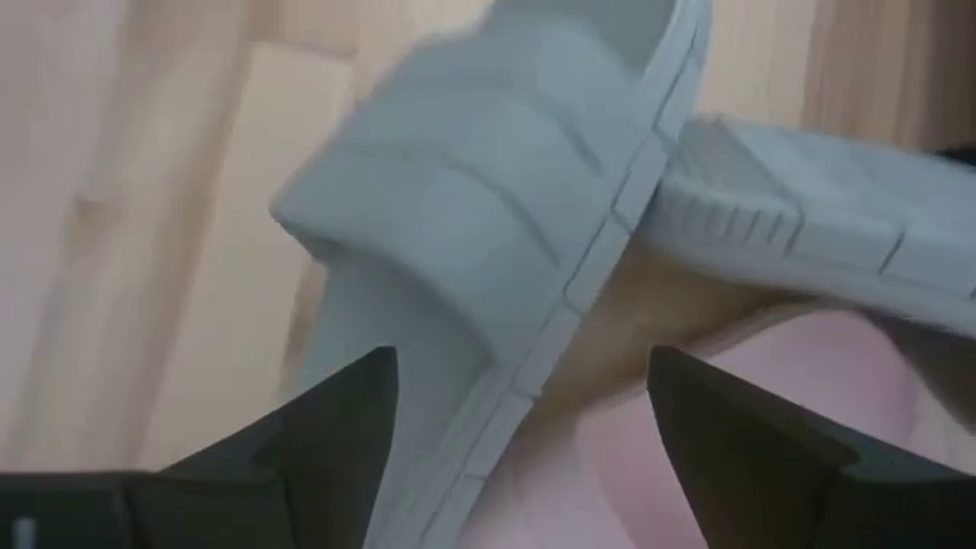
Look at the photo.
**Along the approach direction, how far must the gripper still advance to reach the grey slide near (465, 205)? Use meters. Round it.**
Approx. 0.02 meters.

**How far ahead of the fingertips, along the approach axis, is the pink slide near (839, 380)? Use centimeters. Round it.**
Around 8 centimeters to go.

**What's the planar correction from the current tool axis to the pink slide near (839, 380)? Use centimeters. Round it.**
The gripper should go 14 centimeters right and 6 centimeters down.

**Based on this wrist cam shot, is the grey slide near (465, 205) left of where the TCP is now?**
Yep

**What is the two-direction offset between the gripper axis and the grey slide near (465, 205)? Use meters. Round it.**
Move 0.02 meters left and 0.03 meters up.

